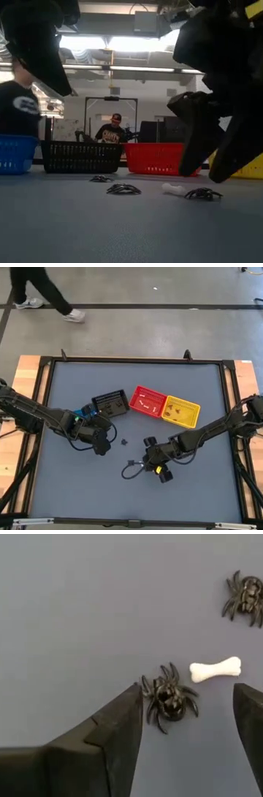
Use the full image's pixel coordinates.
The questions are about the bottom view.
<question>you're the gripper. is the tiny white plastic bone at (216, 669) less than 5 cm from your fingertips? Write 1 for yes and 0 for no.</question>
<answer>1</answer>
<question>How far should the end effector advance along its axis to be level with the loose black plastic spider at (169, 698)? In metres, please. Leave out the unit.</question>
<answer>0.011</answer>
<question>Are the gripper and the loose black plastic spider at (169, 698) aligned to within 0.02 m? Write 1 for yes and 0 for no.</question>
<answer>1</answer>
